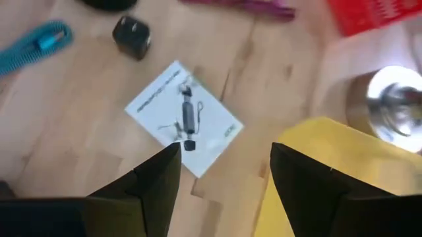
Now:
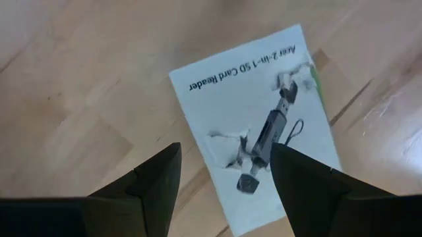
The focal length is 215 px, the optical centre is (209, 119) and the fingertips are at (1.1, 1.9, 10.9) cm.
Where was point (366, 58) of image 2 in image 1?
[221, 59]
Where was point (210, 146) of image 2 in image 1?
[160, 134]
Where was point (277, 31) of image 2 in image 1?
[167, 67]
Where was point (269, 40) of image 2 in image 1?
[165, 73]
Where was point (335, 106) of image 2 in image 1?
[218, 88]
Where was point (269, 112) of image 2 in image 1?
[181, 105]
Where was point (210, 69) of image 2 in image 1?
[143, 98]
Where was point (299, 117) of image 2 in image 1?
[198, 100]
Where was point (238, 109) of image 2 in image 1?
[166, 110]
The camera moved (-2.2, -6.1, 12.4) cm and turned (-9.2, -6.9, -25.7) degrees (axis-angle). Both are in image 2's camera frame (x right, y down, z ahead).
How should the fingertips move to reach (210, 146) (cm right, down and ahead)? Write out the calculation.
Match in image 1: (160, 134)
Lens distortion: small
With the camera's turn undone = (160, 134) rotated by (9.2, 6.9, 25.7) degrees = (192, 84)
Shift in y = 84 - 146 = -62 px
Pixels from centre = 84 - 119 = -35 px
Depth = (focal length · move down - pixels from centre · move ahead) / shift = (215 · (-6.1) - (-35) · 12.4) / (-62) = (-1311.5 - (-434)) / (-62) = -877.5 / (-62) = 14.2 cm
Right of the camera = (x - centre x) · depth / focal length = (210 - 209) · 14.2 / 215 = 0.1 cm
Down from the camera = (y - centre y) · depth / focal length = (146 - 119) · 14.2 / 215 = 1.8 cm
From the fingertips = (right, down, depth) - fingertips = (0.1, 1.8, 14.2) - (1.1, 1.9, 10.9) = (-1.0, -0.1, 3.3) cm
Would closing now pinch that exact spot? no
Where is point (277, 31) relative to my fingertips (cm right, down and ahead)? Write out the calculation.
Match in image 1: (167, 67)
Lens distortion: small
With the camera's turn undone = (167, 67) rotated by (9.2, 6.9, 25.7) degrees = (227, 22)
Shift in x = 227 - 277 = -50 px
Pixels from centre = 227 - 209 = 18 px
Depth = (focal length · move right - pixels from centre · move ahead) / shift = (215 · (-2.2) - 18 · 12.4) / (-50) = (-473 - 223.2) / (-50) = -696.2 / (-50) = 13.9 cm
Right of the camera = (x - centre x) · depth / focal length = (277 - 209) · 13.9 / 215 = 4.4 cm
Down from the camera = (y - centre y) · depth / focal length = (31 - 119) · 13.9 / 215 = -5.7 cm
From the fingertips = (right, down, depth) - fingertips = (4.4, -5.7, 13.9) - (1.1, 1.9, 10.9) = (3.3, -7.6, 3.0) cm
Would closing now pinch that exact spot? no
